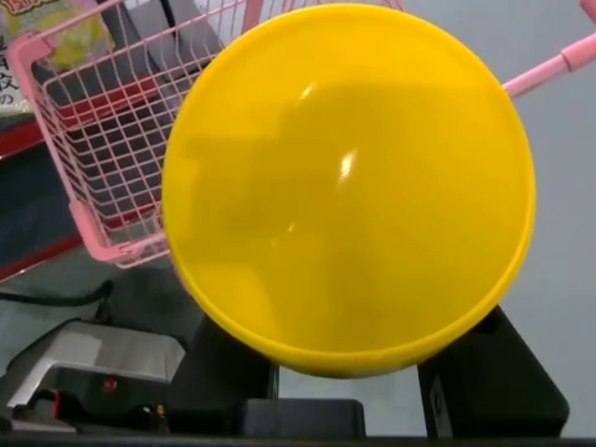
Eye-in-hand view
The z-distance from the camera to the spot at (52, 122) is 0.546 m.
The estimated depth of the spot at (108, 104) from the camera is 0.757 m.
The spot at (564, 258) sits 1.185 m from the camera.
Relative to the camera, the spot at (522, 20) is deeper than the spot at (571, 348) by 0.316 m.
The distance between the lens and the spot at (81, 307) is 1.112 m.
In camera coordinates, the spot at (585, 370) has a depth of 1.088 m.
